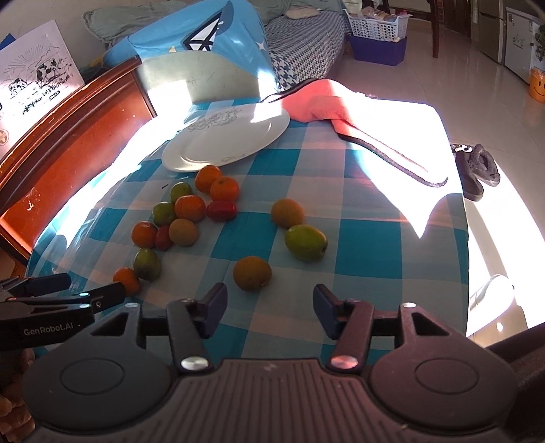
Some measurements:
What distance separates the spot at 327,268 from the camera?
Approximately 20.2 cm.

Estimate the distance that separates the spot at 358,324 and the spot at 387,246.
Roughly 14.6 cm in a straight line.

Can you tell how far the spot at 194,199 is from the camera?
25.4 cm from the camera.

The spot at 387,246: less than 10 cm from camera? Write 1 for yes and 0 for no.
0

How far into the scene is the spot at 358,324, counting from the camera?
Depth: 7.6 cm.

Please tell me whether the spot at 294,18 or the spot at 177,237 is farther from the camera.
the spot at 294,18

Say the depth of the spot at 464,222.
That's 19.6 cm.

